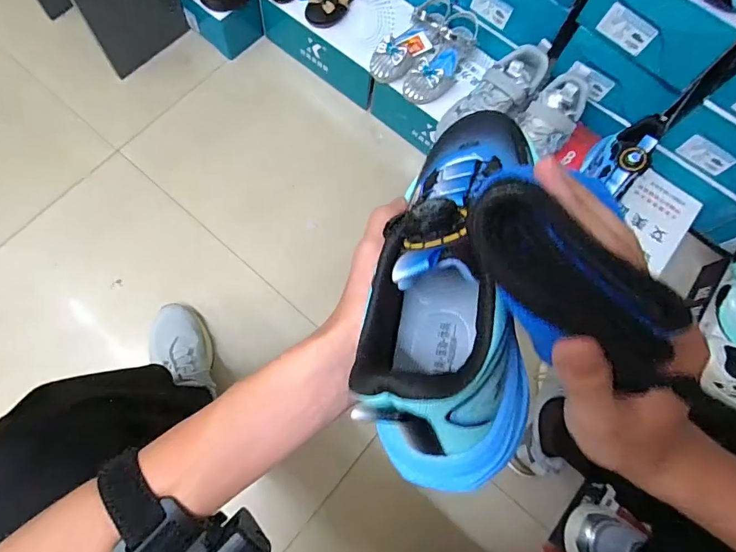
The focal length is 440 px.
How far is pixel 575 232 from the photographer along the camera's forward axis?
176 mm

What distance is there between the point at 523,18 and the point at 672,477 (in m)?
0.86

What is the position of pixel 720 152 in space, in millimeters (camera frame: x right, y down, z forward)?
(614, -218, 813)

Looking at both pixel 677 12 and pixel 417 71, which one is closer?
pixel 677 12

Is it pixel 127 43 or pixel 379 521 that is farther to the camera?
pixel 127 43

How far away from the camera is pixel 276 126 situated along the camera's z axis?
1.04 m

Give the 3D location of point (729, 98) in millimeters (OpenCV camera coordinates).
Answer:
(576, -286, 743)

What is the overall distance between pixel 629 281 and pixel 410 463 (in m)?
0.14

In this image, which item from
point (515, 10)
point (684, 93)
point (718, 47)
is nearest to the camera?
point (718, 47)

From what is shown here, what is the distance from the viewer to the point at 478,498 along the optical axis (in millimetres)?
816

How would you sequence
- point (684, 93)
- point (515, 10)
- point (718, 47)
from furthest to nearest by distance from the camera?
point (515, 10)
point (684, 93)
point (718, 47)

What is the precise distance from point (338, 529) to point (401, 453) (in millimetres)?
662

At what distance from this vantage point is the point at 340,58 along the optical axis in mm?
946

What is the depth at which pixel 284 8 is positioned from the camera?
946 mm

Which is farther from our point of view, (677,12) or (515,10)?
(515,10)

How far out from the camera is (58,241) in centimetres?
85.8

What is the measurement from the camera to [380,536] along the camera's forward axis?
0.79m

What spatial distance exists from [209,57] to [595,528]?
1.18 m

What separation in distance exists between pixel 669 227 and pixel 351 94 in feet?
2.31

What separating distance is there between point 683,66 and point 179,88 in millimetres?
983

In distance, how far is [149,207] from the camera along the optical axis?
0.91 metres

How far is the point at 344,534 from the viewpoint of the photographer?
2.582 ft

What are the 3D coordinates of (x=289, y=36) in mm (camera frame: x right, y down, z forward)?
(-185, -554, 999)
